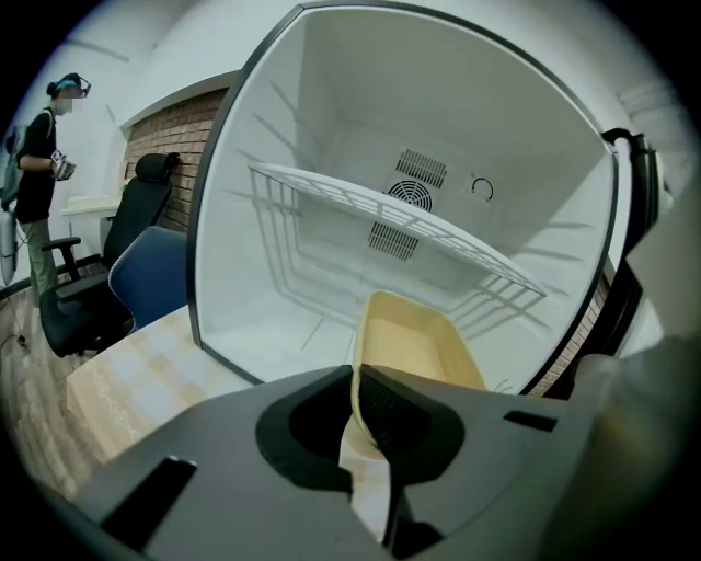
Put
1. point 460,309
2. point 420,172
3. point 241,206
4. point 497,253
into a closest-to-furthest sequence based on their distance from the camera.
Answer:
point 497,253, point 241,206, point 420,172, point 460,309

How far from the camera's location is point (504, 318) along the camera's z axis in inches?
7.17

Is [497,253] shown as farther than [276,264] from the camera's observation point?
No

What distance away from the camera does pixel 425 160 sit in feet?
0.83

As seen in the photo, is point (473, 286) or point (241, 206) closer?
point (241, 206)

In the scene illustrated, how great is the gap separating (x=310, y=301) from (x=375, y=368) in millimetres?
280

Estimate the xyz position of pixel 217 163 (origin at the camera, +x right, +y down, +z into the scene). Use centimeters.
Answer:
(-12.3, -10.9, 10.7)

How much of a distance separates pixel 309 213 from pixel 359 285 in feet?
0.59

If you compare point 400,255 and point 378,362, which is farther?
point 400,255

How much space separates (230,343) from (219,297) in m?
0.07

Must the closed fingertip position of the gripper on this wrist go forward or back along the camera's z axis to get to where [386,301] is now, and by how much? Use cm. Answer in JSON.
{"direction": "forward", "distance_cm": 8.0}

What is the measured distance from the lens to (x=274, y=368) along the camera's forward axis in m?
0.19

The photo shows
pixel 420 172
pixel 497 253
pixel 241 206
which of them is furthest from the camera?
pixel 420 172

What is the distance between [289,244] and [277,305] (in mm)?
119

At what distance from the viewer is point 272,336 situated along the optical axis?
0.779ft

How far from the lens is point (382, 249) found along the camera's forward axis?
31.9 centimetres

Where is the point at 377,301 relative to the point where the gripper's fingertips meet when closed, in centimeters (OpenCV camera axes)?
(2.2, -3.1, 8.0)

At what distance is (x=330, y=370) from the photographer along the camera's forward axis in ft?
0.32

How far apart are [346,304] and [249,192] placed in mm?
277

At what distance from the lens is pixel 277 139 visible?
0.15 metres

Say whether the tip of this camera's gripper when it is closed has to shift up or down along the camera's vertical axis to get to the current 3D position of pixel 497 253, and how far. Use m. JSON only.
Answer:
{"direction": "up", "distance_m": 0.081}

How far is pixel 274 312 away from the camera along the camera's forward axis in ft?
0.93

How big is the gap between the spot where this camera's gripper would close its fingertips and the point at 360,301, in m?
0.25

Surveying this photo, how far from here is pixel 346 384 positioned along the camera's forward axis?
0.312 ft

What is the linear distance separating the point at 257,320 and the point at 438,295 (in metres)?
0.35

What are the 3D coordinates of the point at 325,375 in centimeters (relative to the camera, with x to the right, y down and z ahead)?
(-1.5, 5.5, 9.0)

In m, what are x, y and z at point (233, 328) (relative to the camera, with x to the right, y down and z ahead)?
(-0.173, 0.067, 0.208)
